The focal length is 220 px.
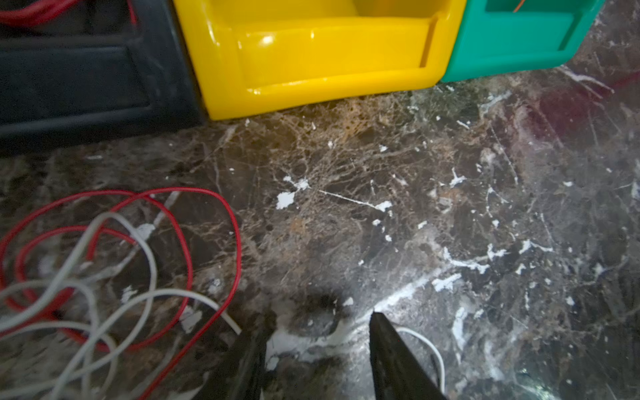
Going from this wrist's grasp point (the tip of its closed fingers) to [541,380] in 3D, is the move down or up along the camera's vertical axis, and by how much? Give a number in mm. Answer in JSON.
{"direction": "down", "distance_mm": 46}

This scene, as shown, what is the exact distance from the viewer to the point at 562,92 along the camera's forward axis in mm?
198

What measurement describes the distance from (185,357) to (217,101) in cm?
9.5

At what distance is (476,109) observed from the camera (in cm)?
16.6

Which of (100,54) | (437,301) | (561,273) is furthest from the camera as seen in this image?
(561,273)

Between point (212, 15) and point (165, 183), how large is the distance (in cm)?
6.9

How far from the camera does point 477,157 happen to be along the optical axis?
155mm

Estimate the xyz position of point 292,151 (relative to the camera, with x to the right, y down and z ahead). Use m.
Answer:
(-0.013, -0.025, 0.123)

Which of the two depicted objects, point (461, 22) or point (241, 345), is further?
point (461, 22)

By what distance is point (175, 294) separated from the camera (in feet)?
0.310

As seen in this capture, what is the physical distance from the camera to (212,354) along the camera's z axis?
0.093 meters

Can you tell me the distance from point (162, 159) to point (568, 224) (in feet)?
0.862

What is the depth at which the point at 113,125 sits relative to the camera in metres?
0.075

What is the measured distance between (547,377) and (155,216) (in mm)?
225

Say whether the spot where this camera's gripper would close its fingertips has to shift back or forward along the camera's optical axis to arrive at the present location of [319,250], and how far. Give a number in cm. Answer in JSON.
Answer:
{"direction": "forward", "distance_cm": 1.8}

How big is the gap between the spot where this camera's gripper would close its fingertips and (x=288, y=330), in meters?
0.016

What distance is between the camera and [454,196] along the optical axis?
0.142 metres

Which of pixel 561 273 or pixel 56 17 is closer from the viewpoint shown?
pixel 56 17

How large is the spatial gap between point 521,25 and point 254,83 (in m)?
0.155

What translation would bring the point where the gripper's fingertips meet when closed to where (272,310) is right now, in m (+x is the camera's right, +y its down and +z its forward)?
(-0.021, -0.003, 0.007)

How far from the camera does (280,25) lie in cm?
8.3

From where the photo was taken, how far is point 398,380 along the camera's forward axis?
0.065m

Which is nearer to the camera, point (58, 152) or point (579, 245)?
point (58, 152)

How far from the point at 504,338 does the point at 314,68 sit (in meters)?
0.169

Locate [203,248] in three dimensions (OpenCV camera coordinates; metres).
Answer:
(-0.051, 0.021, 0.101)

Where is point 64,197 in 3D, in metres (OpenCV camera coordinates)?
(-0.105, -0.001, 0.093)

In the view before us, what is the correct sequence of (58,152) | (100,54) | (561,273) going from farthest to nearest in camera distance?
(561,273), (58,152), (100,54)
